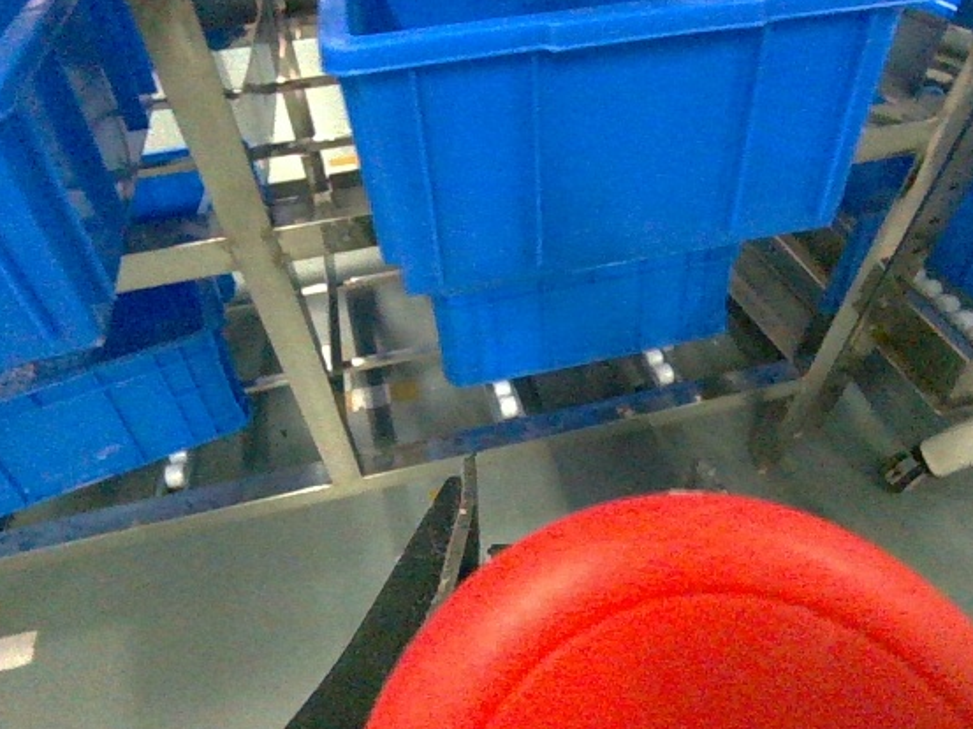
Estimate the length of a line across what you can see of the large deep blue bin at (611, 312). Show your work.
True size: about 40.1 cm
Endpoints: (441, 343), (727, 291)
Size in the image = sqrt((727 - 441)^2 + (343 - 291)^2) = 291 px
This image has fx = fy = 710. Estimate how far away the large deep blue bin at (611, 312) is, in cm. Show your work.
Depth = focal length * true size / size in the image = 710 * 40.1 / 291 = 97.8 cm
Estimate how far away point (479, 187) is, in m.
0.42
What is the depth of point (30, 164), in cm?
39.1
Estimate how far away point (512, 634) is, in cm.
6.3
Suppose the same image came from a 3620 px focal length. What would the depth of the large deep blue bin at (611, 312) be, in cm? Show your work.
Depth = focal length * true size / size in the image = 3620 * 40.1 / 291 = 498.8 cm
